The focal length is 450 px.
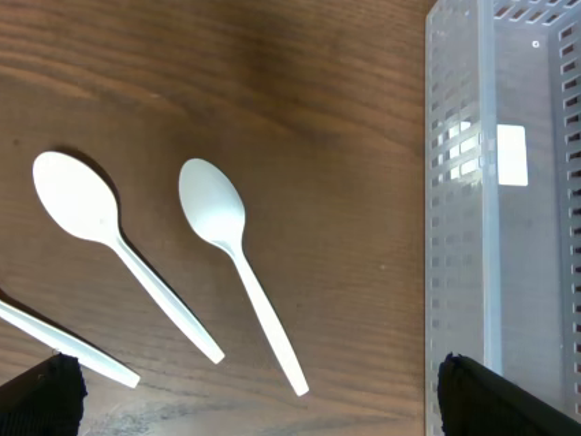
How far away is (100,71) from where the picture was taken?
29.0 centimetres

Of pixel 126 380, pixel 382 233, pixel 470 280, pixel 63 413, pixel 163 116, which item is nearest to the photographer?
pixel 63 413

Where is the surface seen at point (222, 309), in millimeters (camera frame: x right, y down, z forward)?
(-45, 60, 286)

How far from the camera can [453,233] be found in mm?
275

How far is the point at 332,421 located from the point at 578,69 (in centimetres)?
30.3

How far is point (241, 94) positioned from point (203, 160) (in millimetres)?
54

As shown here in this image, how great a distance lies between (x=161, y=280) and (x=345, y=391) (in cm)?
14.1

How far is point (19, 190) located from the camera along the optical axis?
0.886 feet

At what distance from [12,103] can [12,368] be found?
16.9cm

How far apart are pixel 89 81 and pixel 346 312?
232 mm

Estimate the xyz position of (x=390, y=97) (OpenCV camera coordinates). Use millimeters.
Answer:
(72, -87, 330)

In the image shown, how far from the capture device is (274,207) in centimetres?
30.2

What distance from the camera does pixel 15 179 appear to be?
0.27 metres

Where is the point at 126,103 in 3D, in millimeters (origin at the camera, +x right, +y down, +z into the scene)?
(-111, -77, 291)

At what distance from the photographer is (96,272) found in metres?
0.27

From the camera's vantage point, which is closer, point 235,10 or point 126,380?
point 126,380

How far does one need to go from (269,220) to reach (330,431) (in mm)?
143

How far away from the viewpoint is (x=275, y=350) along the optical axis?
289 millimetres

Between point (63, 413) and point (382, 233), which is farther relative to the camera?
point (382, 233)

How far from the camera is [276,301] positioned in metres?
0.29

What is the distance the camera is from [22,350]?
258mm

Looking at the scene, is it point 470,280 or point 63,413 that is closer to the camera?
point 63,413

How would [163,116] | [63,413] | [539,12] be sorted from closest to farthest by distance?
[63,413], [163,116], [539,12]
